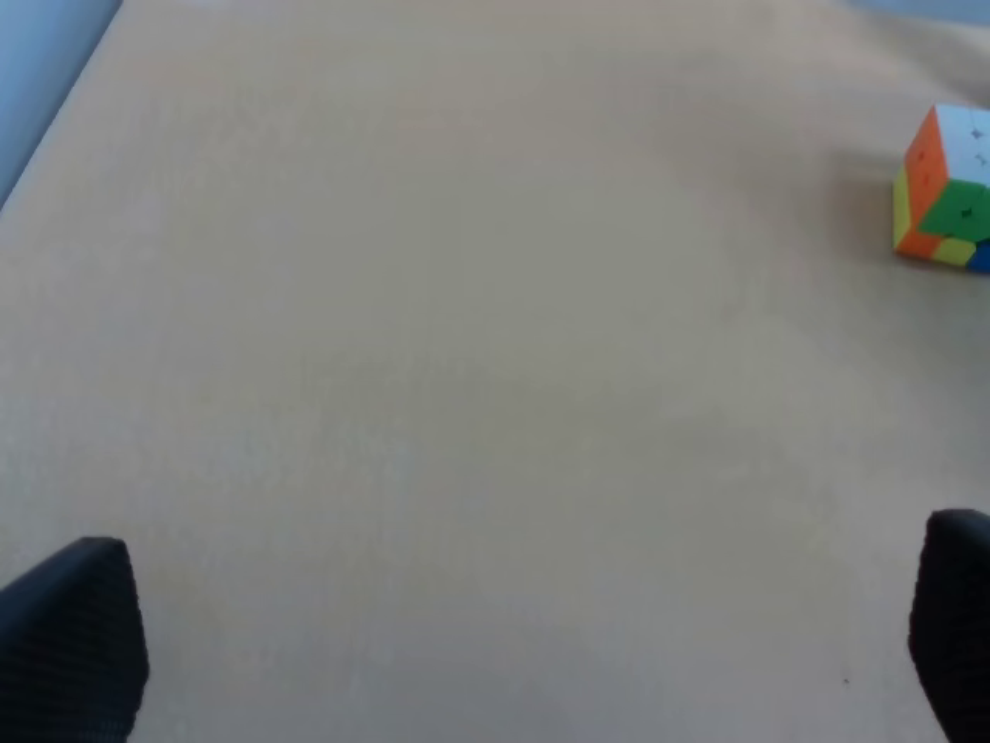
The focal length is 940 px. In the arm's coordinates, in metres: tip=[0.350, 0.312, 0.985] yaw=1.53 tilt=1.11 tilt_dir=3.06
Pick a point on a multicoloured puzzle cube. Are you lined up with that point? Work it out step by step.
Multicoloured puzzle cube: at (944, 206)
Spot straight below the gripper: below the picture
Offset right in the picture ≈ 0.227 m
Offset up in the picture ≈ 0.292 m
Picture right, in the arm's axes = (cos(yaw), sin(yaw)) = (cos(1.53), sin(1.53)) = (0.041, 0.999)
Picture up, in the arm's axes = (-sin(yaw), cos(yaw)) = (-0.999, 0.041)
Move = offset right × picture right + offset up × picture up = 0.227 × (0.041, 0.999) + 0.292 × (-0.999, 0.041) = (-0.282, 0.239) m
New position = tip + move = (0.350, 0.312) + (-0.282, 0.239) = (0.068, 0.551) m
Distance to move = √((-0.282)² + 0.239²) = 0.370 m
Lined up (within 0.02 m)? 0.370 ≥ 0.02, so no
